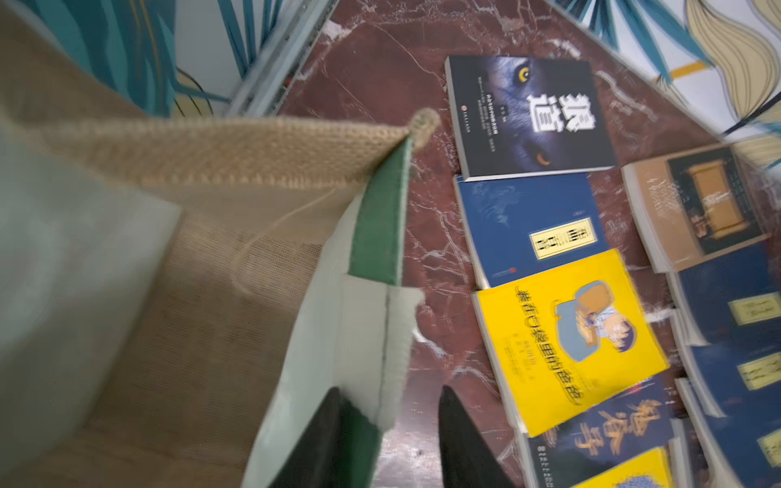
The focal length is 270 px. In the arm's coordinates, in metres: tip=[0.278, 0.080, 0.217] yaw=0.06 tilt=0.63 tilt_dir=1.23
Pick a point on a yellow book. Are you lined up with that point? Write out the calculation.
Yellow book: pixel (568, 334)
Spot straight below the gripper: (337, 315)
Gap right in the image ≈ 0.266 m
Gap up in the image ≈ -0.028 m
Image right, in the arm's axes = (cos(yaw), sin(yaw)) = (cos(0.06), sin(0.06)) = (0.998, 0.060)
Image up, in the arm's axes = (-sin(yaw), cos(yaw)) = (-0.060, 0.998)
Move = gap right · image right + gap up · image up = 0.266 · (0.998, 0.060) + (-0.028) · (-0.060, 0.998) = (0.267, -0.012) m
New position = tip + move = (0.278, 0.080) + (0.267, -0.012) = (0.545, 0.068) m
Length of the move = √(0.267² + (-0.012)²) = 0.267 m
Lined up (within 0.02 m)? 0.267 ≥ 0.02, so no
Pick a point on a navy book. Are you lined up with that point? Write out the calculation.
Navy book: pixel (533, 226)
Spot straight below the gripper: (337, 315)
Gap right in the image ≈ 0.234 m
Gap up in the image ≈ 0.093 m
Image right, in the arm's axes = (cos(yaw), sin(yaw)) = (cos(0.06), sin(0.06)) = (0.998, 0.060)
Image up, in the arm's axes = (-sin(yaw), cos(yaw)) = (-0.060, 0.998)
Move = gap right · image right + gap up · image up = 0.234 · (0.998, 0.060) + 0.093 · (-0.060, 0.998) = (0.228, 0.107) m
New position = tip + move = (0.278, 0.080) + (0.228, 0.107) = (0.506, 0.187) m
Length of the move = √(0.228² + 0.107²) = 0.252 m
Lined up (within 0.02 m)? 0.252 ≥ 0.02, so no
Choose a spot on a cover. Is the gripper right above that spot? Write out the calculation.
Cover: pixel (524, 104)
Spot straight below the gripper: (337, 315)
Gap right in the image ≈ 0.224 m
Gap up in the image ≈ 0.236 m
Image right, in the arm's axes = (cos(yaw), sin(yaw)) = (cos(0.06), sin(0.06)) = (0.998, 0.060)
Image up, in the arm's axes = (-sin(yaw), cos(yaw)) = (-0.060, 0.998)
Move = gap right · image right + gap up · image up = 0.224 · (0.998, 0.060) + 0.236 · (-0.060, 0.998) = (0.209, 0.249) m
New position = tip + move = (0.278, 0.080) + (0.209, 0.249) = (0.487, 0.329) m
Length of the move = √(0.209² + 0.249²) = 0.325 m
Lined up (within 0.02 m)? 0.325 ≥ 0.02, so no
